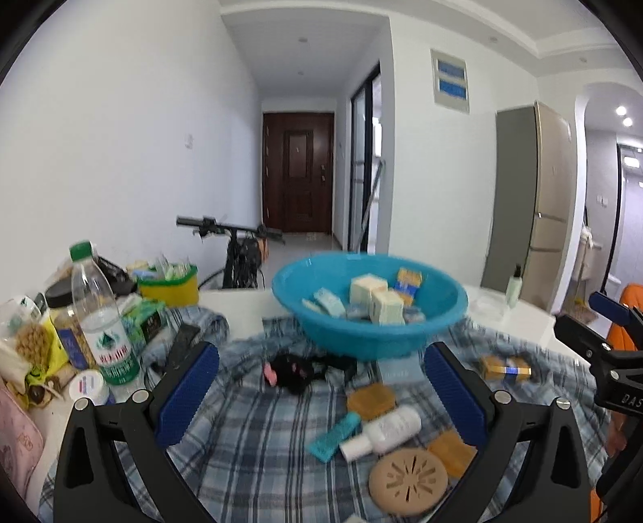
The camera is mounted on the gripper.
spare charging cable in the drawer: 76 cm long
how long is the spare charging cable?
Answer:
76 cm
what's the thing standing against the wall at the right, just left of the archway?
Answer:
a tall fridge
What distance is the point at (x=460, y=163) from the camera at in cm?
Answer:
Estimated at 153 cm.
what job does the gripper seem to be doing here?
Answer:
sorting soaps and small items at a basin
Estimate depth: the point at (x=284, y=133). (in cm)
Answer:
379 cm.
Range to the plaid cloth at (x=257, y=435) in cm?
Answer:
23 cm.
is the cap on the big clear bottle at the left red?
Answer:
No, the cap on that bottle is green.
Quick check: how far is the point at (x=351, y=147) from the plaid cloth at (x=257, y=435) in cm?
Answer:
Approximately 333 cm.
